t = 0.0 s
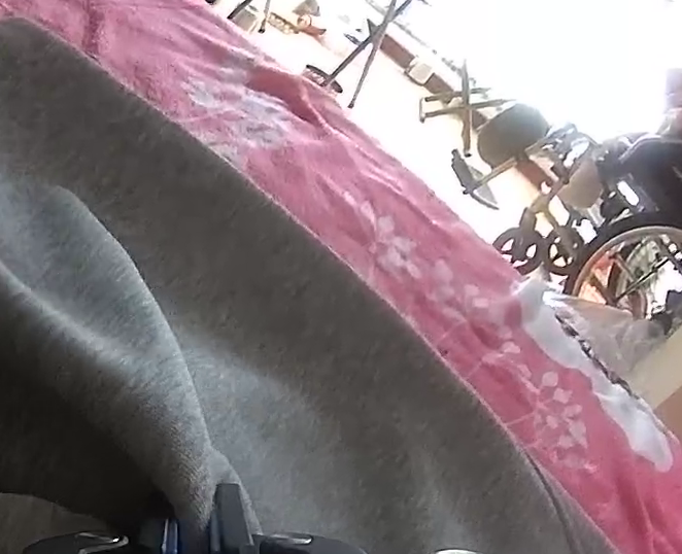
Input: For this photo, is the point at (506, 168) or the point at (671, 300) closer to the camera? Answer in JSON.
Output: {"answer": "point at (671, 300)"}
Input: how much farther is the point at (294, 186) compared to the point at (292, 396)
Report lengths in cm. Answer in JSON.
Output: {"answer_cm": 15.3}
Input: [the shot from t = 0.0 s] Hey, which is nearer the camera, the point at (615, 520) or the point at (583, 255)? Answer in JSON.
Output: {"answer": "point at (615, 520)"}
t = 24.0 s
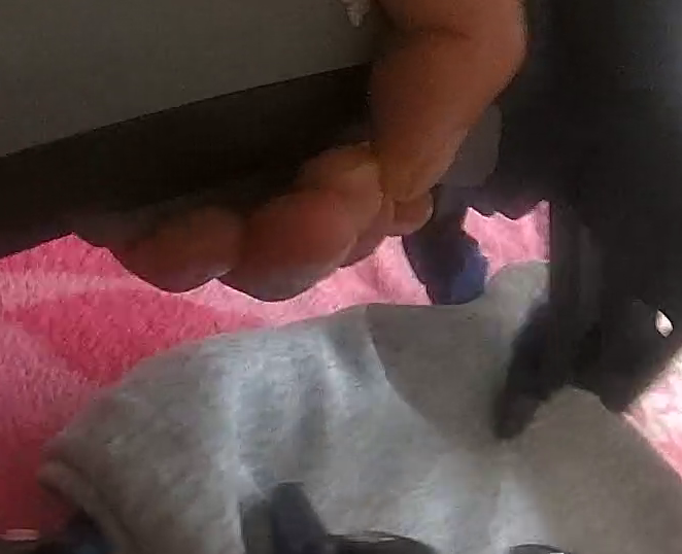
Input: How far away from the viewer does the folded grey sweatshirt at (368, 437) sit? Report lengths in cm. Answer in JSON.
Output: {"answer_cm": 16.4}
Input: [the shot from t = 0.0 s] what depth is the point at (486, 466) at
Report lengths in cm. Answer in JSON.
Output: {"answer_cm": 29.0}
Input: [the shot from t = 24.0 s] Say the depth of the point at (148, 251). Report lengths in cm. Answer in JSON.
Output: {"answer_cm": 10.1}
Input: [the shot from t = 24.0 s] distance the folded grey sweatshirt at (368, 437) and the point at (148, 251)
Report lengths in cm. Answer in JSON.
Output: {"answer_cm": 8.0}
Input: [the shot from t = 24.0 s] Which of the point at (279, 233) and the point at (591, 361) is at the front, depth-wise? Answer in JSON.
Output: {"answer": "point at (279, 233)"}
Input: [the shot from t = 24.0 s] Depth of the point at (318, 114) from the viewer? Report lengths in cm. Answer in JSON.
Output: {"answer_cm": 10.3}
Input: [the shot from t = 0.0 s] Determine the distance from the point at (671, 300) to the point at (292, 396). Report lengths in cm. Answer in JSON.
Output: {"answer_cm": 173.7}
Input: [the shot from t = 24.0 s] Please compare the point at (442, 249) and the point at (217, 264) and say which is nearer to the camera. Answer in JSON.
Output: {"answer": "point at (217, 264)"}
